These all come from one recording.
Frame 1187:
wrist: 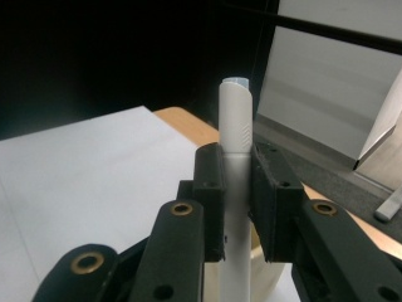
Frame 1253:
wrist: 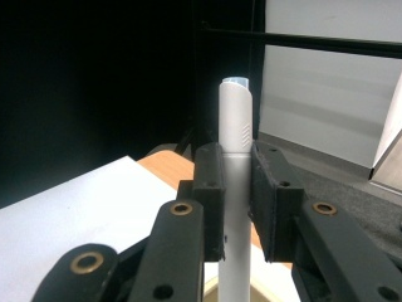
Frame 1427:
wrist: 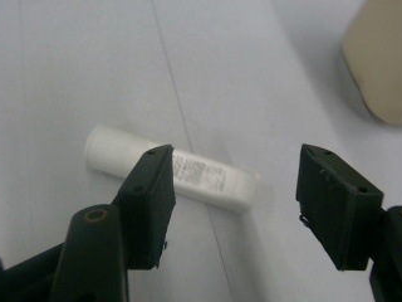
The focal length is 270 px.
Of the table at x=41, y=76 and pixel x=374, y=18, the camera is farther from the table at x=41, y=76.
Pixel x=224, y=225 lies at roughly 15 centimeters from the camera.
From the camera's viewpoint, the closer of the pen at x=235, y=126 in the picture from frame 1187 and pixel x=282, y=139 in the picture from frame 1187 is the pen at x=235, y=126 in the picture from frame 1187.
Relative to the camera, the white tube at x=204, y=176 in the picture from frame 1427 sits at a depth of 14 centimeters.
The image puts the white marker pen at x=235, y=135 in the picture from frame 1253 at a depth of 9 centimeters.
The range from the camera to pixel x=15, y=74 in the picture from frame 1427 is 18 centimeters.
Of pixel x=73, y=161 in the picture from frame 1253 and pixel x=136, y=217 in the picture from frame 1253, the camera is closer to pixel x=136, y=217 in the picture from frame 1253.
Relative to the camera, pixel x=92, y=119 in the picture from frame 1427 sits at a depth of 17 centimeters.
